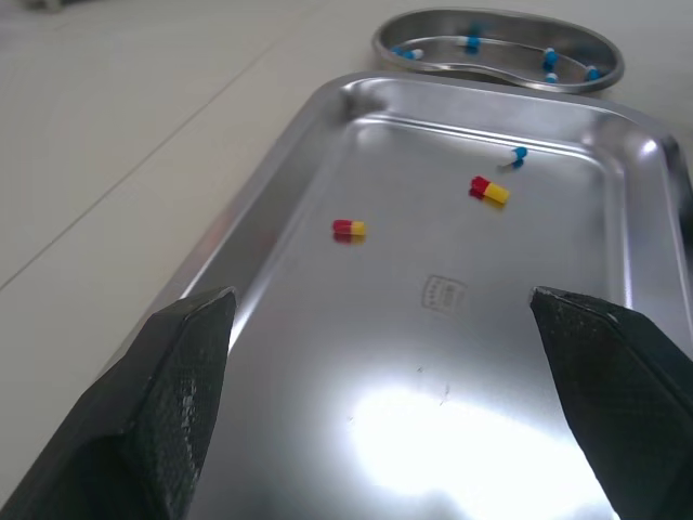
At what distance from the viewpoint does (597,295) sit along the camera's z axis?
0.635 feet

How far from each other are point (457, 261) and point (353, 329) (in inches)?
2.53

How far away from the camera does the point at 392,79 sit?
294 mm

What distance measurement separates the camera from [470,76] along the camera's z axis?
12.85 inches

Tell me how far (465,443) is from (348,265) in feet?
0.32

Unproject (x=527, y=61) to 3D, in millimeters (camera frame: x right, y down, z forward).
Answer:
(141, -159, 341)

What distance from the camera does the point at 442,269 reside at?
21.0 centimetres

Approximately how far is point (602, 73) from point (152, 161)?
0.32 meters

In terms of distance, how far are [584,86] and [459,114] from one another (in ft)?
0.27

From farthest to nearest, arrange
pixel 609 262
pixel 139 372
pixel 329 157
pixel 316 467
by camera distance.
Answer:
1. pixel 329 157
2. pixel 609 262
3. pixel 316 467
4. pixel 139 372

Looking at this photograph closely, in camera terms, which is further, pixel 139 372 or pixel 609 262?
pixel 609 262

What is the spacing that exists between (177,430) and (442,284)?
15.6cm

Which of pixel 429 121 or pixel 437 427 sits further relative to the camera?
pixel 429 121

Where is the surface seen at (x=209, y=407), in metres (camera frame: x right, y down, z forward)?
(-0.027, 0.028, 0.079)

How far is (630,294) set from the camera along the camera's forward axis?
0.20 meters

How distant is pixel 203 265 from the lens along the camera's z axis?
183mm

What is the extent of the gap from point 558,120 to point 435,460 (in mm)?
217

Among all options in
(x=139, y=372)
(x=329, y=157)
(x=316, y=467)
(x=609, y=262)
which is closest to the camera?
(x=139, y=372)

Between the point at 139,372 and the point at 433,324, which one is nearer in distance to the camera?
the point at 139,372

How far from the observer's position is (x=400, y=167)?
263mm

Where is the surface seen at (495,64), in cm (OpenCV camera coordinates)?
(11.5, -15.8, 34.4)

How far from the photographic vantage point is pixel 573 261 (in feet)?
0.68

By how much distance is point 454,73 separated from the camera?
32.3 centimetres
